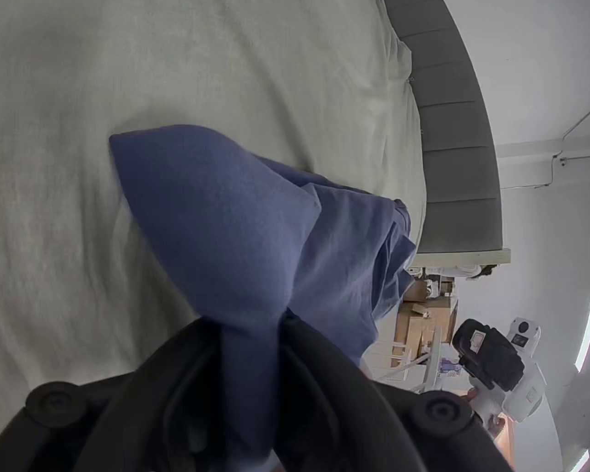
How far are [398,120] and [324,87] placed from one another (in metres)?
0.428

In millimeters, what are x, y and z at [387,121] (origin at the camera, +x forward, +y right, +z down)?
(443, 182, -208)

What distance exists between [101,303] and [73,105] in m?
0.068

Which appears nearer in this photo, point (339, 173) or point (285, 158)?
point (285, 158)

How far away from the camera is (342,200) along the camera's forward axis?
0.187m

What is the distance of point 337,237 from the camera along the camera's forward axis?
18.2 centimetres

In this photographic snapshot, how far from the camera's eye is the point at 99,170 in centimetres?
6.7

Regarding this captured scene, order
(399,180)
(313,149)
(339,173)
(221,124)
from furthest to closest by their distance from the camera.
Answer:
(399,180), (339,173), (313,149), (221,124)

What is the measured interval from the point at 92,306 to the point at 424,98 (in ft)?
3.185

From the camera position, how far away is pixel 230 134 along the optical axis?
120 mm

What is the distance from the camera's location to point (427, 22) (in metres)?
0.685

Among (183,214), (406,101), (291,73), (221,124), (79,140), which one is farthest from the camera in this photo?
(406,101)

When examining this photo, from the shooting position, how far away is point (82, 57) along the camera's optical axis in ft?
0.167

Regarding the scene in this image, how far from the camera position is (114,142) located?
7.0cm

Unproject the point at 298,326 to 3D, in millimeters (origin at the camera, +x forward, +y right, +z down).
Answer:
(89, 2, 32)

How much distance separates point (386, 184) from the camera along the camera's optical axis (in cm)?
39.9

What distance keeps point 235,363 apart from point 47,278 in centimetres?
6.7

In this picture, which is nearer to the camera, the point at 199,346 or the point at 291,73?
the point at 199,346

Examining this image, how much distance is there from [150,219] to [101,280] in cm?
3.0

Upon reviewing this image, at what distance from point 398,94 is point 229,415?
71.6 cm

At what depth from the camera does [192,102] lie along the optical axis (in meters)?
0.097

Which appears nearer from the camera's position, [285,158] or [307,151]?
[285,158]

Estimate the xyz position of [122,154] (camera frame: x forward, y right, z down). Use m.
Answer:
(0.073, -0.060, -0.027)
